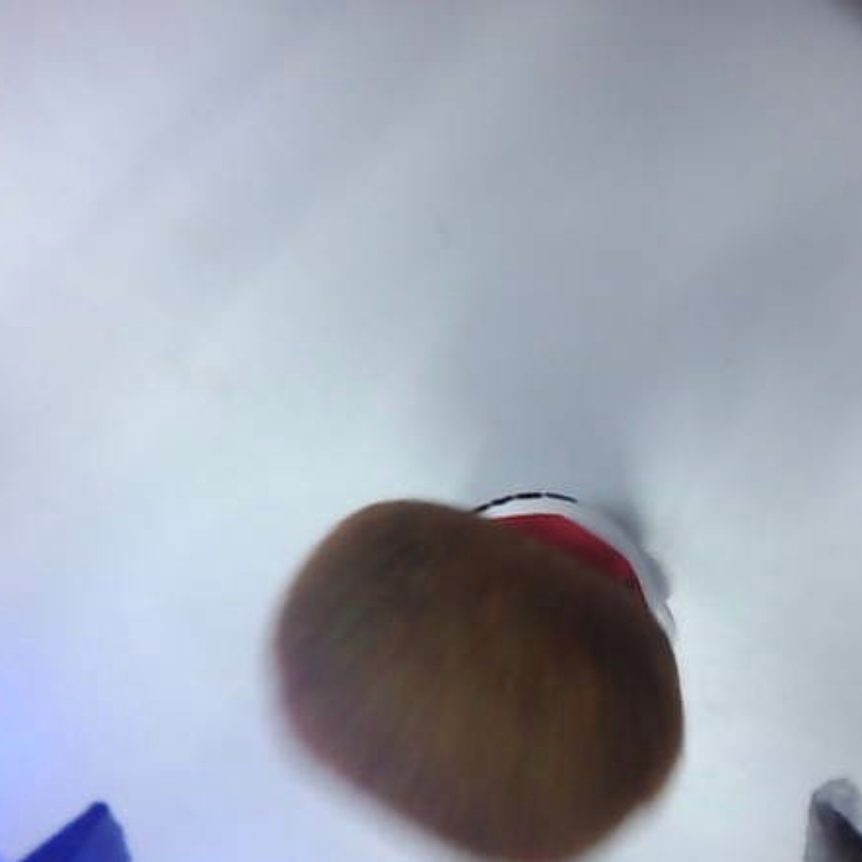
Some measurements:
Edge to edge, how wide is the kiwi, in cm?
4.8 cm

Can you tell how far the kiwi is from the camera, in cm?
13.1 cm

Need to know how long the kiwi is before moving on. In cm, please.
6.8 cm

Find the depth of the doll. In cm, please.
19.5 cm

